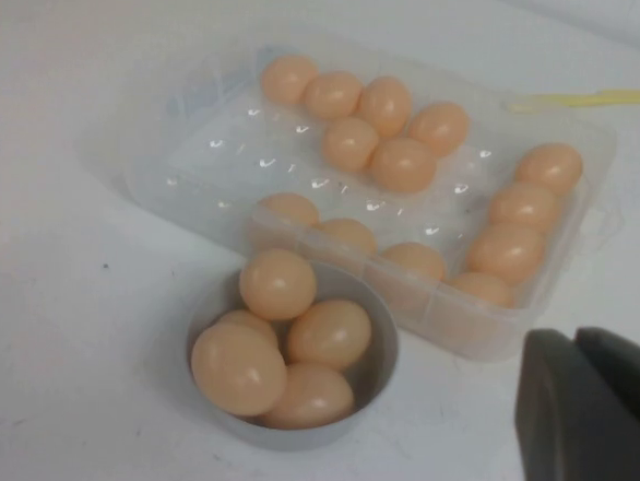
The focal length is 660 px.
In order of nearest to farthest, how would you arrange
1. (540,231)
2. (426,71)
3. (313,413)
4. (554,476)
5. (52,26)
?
(554,476), (313,413), (540,231), (426,71), (52,26)

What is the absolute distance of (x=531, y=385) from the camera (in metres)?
0.110

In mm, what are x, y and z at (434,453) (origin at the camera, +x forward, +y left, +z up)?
(372, -64, -120)

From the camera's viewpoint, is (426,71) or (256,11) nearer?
(426,71)

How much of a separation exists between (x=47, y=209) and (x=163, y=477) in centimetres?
24.3

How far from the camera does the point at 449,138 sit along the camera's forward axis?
531mm

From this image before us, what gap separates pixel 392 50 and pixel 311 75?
0.129 meters

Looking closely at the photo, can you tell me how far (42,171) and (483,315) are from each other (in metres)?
0.367

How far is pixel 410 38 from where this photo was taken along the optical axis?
27.10 inches

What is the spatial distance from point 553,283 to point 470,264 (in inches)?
2.56

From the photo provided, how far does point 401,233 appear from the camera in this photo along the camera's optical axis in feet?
1.594

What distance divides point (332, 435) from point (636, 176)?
0.352 meters

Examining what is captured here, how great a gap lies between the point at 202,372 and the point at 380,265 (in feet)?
0.428

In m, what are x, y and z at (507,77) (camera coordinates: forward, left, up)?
(0.639, -0.179, 0.157)

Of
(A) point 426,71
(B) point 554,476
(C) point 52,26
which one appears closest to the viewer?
(B) point 554,476

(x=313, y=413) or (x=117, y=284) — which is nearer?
(x=313, y=413)

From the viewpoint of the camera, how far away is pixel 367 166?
20.69 inches

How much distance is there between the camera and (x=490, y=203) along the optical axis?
18.81 inches

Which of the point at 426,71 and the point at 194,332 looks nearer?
the point at 194,332

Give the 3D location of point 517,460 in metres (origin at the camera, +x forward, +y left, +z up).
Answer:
(0.370, -0.110, -0.123)

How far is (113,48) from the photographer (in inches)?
26.32

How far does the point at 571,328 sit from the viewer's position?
0.436 meters

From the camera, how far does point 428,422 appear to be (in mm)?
385
